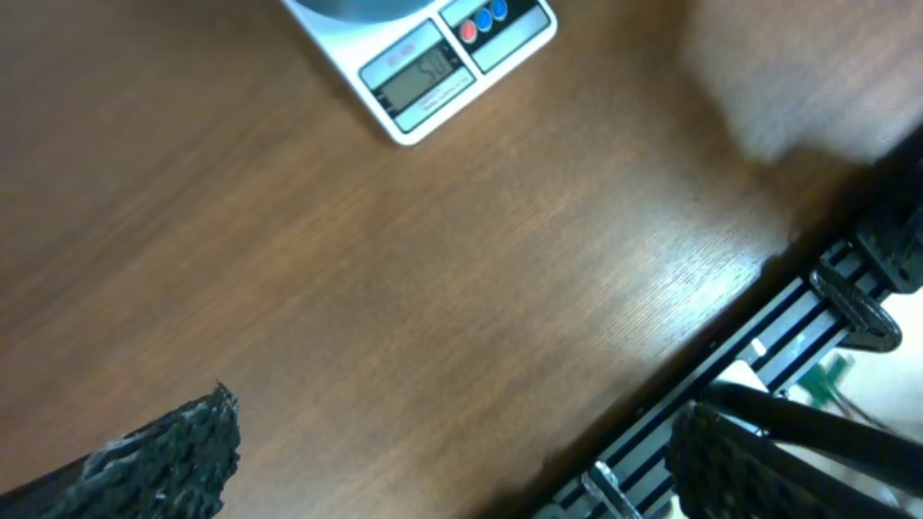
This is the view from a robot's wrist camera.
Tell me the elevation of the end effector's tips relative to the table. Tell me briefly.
The fingertips are 249 mm off the table.

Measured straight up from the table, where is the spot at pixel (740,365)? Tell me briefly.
Relative to the table, the height of the spot at pixel (740,365) is 22 mm.

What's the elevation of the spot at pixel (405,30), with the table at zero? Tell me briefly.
Measured up from the table, the spot at pixel (405,30) is at 22 mm.

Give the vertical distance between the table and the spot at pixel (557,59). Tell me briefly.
Measured up from the table, the spot at pixel (557,59) is at 0 mm.

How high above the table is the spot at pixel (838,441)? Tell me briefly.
Measured up from the table, the spot at pixel (838,441) is at 121 mm.

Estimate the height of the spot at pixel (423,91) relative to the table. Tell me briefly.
The spot at pixel (423,91) is 17 mm above the table.

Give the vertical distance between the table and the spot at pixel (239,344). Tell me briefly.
Measured up from the table, the spot at pixel (239,344) is at 0 mm.

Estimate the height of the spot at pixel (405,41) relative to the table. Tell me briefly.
The spot at pixel (405,41) is 21 mm above the table.

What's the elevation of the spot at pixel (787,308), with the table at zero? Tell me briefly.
Relative to the table, the height of the spot at pixel (787,308) is 16 mm.

